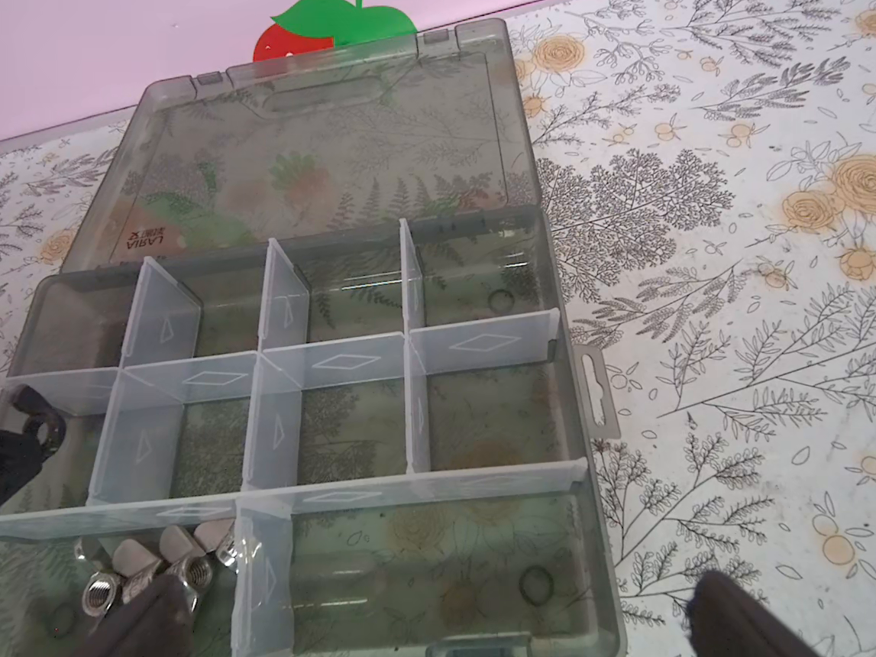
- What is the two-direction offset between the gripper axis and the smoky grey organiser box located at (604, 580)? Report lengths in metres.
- right by 0.065 m / down by 0.090 m
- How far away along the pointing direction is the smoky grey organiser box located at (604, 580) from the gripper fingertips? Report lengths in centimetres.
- 7.2 cm
